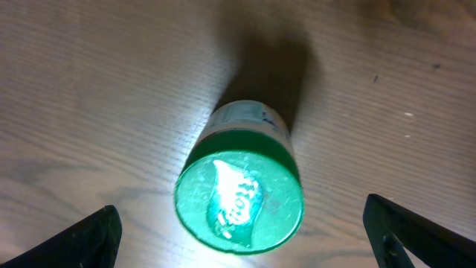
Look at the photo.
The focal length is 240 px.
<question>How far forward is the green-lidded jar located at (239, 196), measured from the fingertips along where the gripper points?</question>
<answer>~0.025 m</answer>
